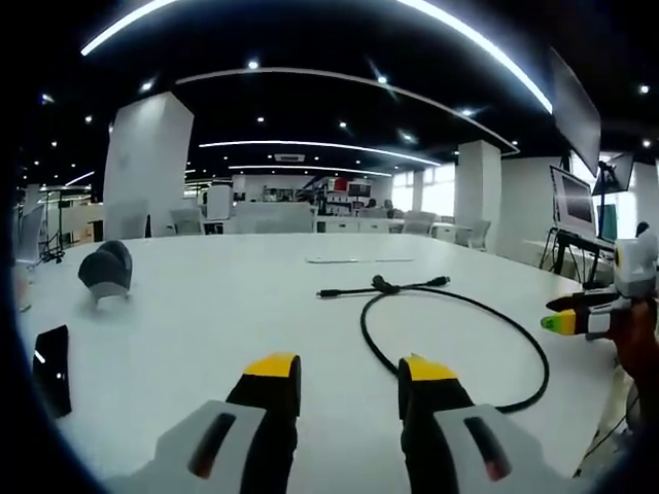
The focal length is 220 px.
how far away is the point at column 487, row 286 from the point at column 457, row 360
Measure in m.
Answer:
0.29 metres
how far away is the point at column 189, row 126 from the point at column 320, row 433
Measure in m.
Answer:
3.91 metres
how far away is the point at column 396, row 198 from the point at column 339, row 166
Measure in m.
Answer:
1.94 metres
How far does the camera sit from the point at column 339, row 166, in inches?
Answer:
231 inches
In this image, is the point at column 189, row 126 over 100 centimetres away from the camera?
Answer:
yes
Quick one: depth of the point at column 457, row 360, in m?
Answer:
0.18 metres
